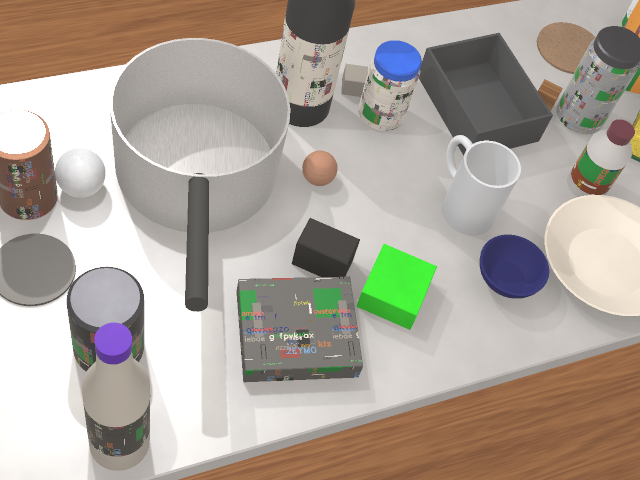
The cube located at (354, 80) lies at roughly 1.262 meters from the camera.
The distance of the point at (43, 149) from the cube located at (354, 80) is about 0.423 meters.
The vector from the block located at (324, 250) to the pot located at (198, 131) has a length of 0.244 meters.
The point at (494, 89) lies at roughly 1.326 meters from the camera.
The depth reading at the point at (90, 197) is 1.142 meters.
